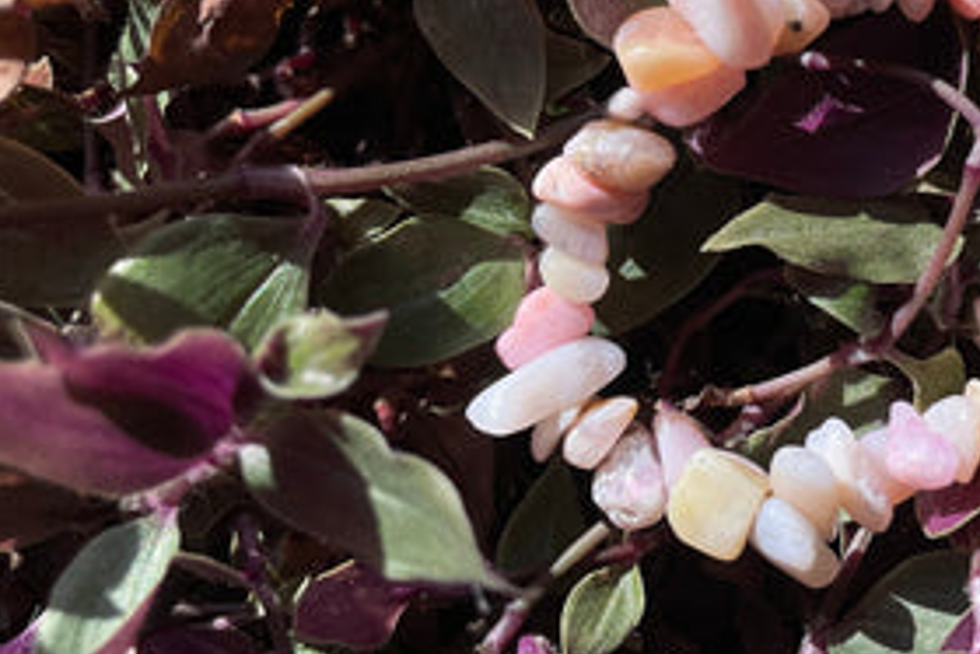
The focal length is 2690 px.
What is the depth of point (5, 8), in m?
0.27
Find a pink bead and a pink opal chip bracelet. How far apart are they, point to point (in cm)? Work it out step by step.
Pink bead: at (586, 194), depth ≈ 29.2 cm
Pink opal chip bracelet: at (635, 162), depth ≈ 29.0 cm
Difference across the image ≈ 0.6 cm
Depth difference = 29.2 - 29.0 = 0.2 cm
Total distance = √(difference across the image² + depth difference²) = √(0.6² + 0.2²) = 0.6 cm
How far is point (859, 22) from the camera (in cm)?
30.4
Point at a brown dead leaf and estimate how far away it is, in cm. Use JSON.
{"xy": [218, 22], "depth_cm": 31.0}
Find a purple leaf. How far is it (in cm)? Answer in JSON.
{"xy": [78, 403], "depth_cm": 25.4}
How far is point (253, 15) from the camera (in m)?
0.31
